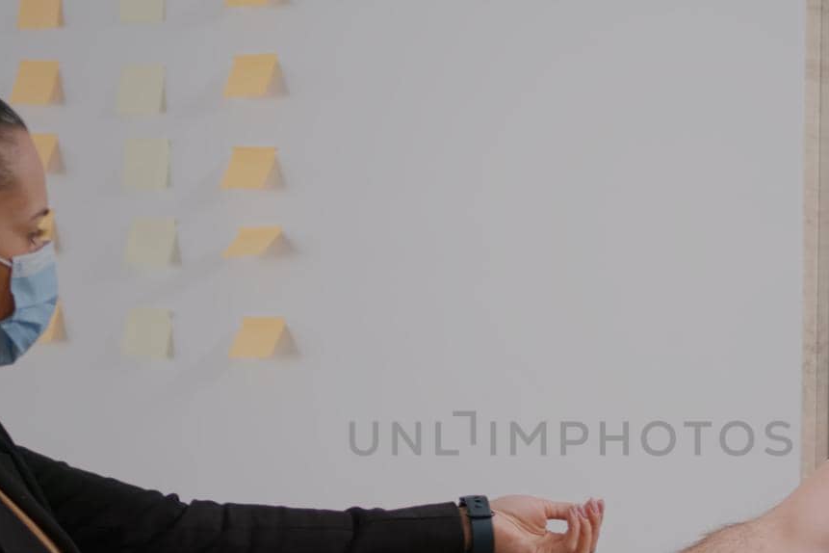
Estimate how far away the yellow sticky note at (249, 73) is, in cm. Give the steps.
Edges: (226, 78), (282, 78)
Real size ~ 11.0 cm
Apparent size = 282 - 226 = 56 px
Focal length ~ 1230 px
Distance = focal length * real size / apparent size = 1230 * 11.0 / 56 = 241.6 cm
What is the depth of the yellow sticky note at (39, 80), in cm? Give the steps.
Edges: (11, 92), (62, 92)
Real size ~ 10.8 cm
Apparent size = 62 - 11 = 51 px
Distance = focal length * real size / apparent size = 1230 * 10.8 / 51 = 260.5 cm
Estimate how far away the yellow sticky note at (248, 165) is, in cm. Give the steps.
Edges: (223, 174), (280, 174)
Real size ~ 11.5 cm
Apparent size = 280 - 223 = 57 px
Distance = focal length * real size / apparent size = 1230 * 11.5 / 57 = 248.2 cm
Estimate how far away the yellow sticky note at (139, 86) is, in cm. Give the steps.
Edges: (141, 64), (141, 114)
Real size ~ 10.3 cm
Apparent size = 114 - 64 = 50 px
Distance = focal length * real size / apparent size = 1230 * 10.3 / 50 = 253.4 cm
